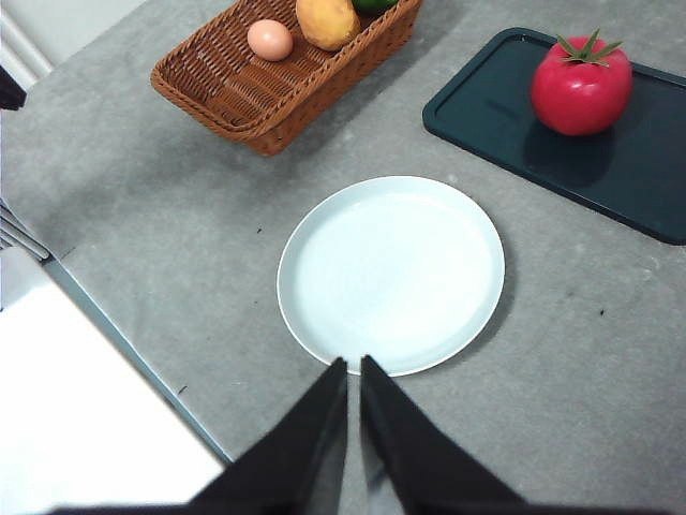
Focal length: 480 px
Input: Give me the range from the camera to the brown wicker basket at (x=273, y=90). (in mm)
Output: 554 mm
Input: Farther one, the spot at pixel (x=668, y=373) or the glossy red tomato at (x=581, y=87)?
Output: the glossy red tomato at (x=581, y=87)
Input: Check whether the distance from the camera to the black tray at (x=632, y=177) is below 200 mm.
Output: no
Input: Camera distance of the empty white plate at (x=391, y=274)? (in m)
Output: 0.402 m
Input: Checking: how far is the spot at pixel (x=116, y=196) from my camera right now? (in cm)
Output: 53.5 cm
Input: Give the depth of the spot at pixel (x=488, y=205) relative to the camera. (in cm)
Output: 42.1 cm
